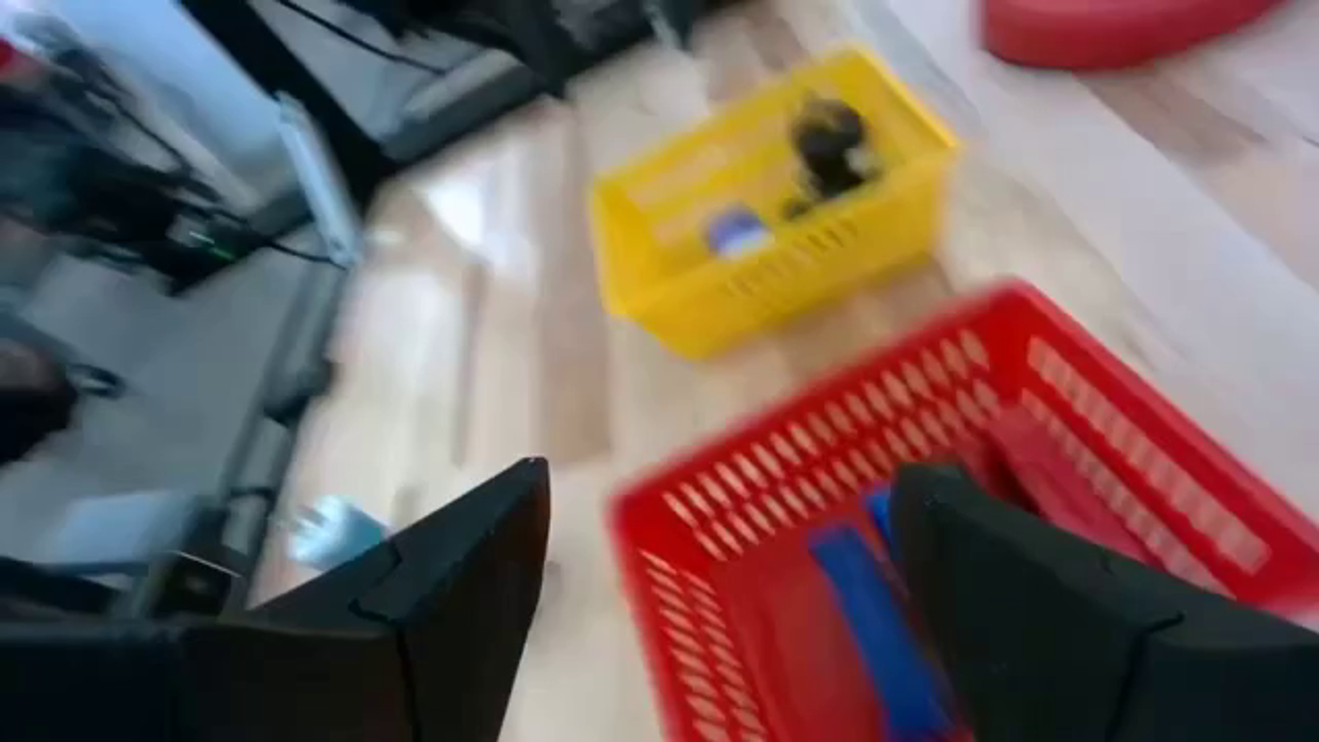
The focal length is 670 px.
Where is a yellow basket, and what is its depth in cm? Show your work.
Pixel: (703, 297)
Edges: (599, 279), (945, 128)
Span in the image = √((945 - 599)² + (279 - 128)²) = 378 px
True span ≈ 15.4 cm
Depth = focal length × true span / span in the image = 670 × 15.4 / 378 = 27.3 cm
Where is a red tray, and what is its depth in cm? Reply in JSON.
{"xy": [757, 672], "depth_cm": 22.7}
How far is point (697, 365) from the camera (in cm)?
32.5
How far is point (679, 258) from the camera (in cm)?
37.0
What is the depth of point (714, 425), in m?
0.300
